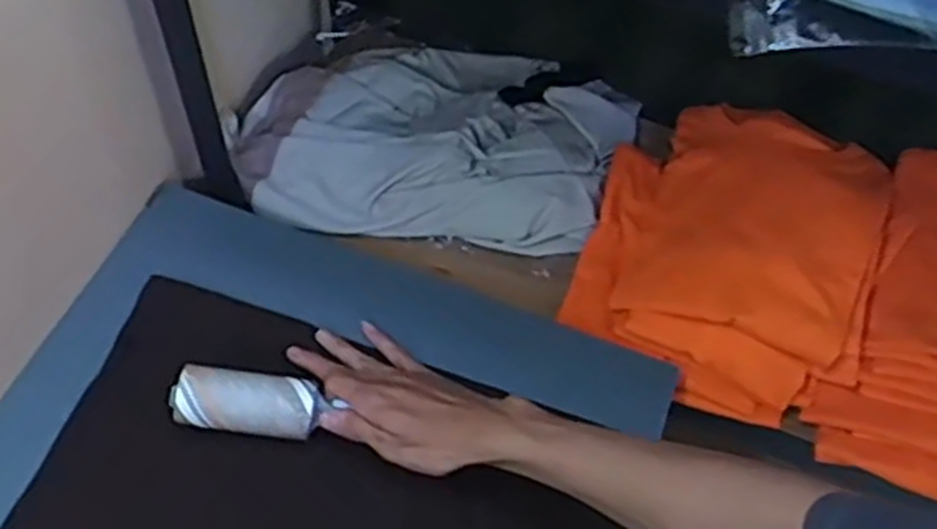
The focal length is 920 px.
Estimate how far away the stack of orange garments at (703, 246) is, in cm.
85.3
